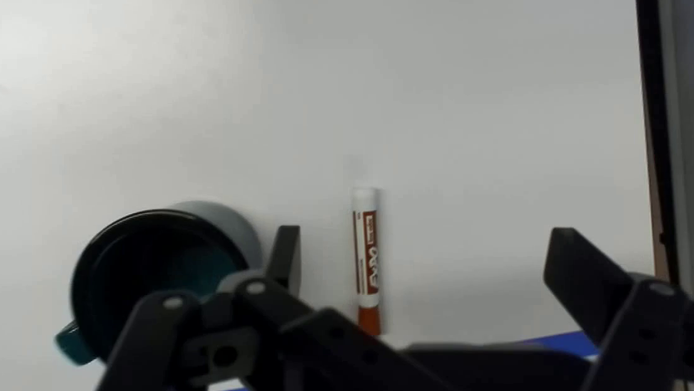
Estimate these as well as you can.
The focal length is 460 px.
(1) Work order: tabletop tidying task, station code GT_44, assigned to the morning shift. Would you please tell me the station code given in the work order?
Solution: The station code in the work order is GT_44.
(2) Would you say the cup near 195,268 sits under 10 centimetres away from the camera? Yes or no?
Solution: no
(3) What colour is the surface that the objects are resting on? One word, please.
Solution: White
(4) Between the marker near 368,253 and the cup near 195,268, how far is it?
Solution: Just about 13.2 centimetres.
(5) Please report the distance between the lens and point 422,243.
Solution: Around 36.8 centimetres.
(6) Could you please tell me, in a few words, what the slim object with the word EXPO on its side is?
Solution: A dry-erase marker
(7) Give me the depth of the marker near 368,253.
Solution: Roughly 35.1 centimetres.
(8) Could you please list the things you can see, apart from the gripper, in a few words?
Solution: A mug and a marker on a white surface
